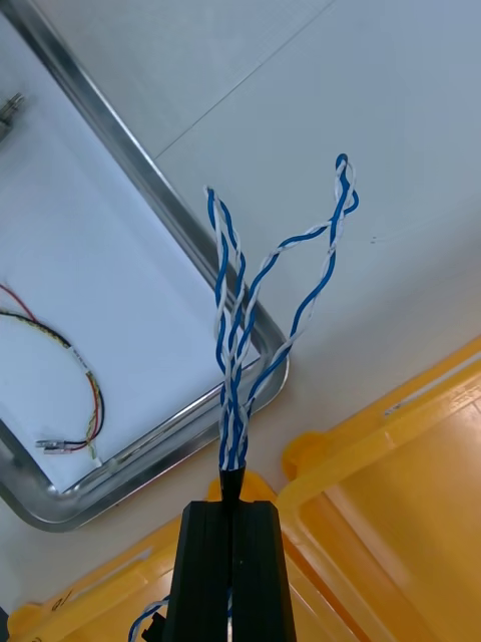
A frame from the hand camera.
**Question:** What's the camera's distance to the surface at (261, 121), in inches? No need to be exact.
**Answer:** Roughly 11 in

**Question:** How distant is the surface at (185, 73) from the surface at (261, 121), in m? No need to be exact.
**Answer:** Roughly 0.06 m

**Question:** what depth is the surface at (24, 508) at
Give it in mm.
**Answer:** Roughly 310 mm

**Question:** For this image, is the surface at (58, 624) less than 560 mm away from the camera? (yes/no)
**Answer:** Yes

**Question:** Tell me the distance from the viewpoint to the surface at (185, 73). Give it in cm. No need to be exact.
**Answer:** Roughly 27 cm

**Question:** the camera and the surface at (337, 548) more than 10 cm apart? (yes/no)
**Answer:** Yes

